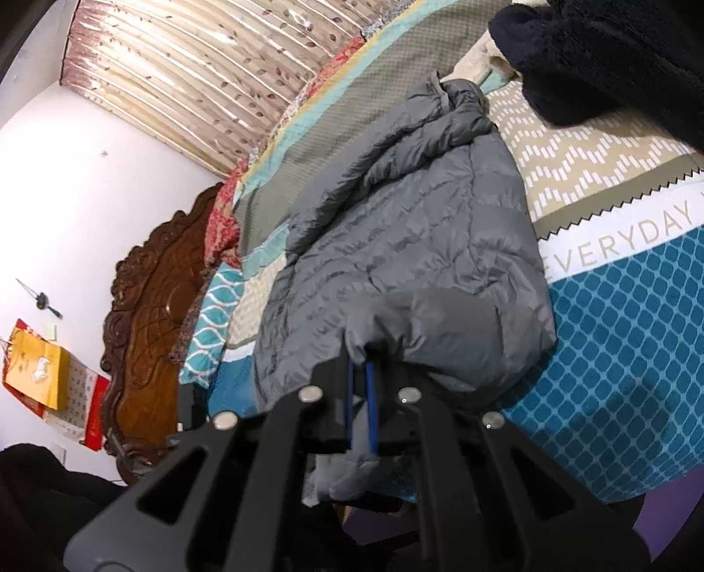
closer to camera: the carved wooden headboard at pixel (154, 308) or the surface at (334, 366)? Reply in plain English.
The surface at (334, 366) is closer to the camera.
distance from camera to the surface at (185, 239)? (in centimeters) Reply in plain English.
It's roughly 125.6 centimeters from the lens.
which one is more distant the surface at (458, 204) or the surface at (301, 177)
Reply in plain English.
The surface at (301, 177), by depth.
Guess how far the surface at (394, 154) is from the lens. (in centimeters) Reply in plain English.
Approximately 38.3 centimeters.
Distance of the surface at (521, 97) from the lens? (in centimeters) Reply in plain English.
Roughly 26.3 centimeters.
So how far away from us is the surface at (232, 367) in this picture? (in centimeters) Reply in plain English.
About 70.9 centimeters.
